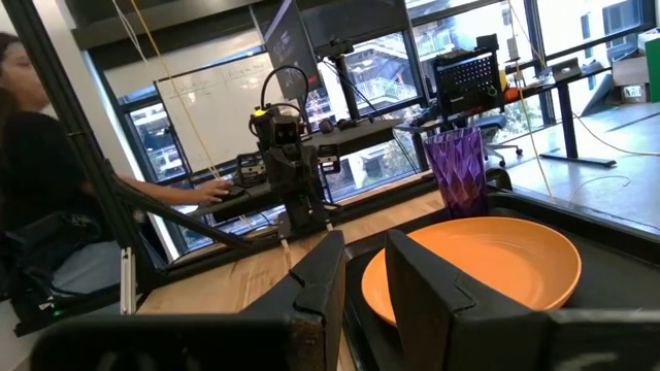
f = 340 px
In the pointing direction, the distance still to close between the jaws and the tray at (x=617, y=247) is 0.251 metres.
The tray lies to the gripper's right.
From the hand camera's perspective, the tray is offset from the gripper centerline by 0.152 metres down.
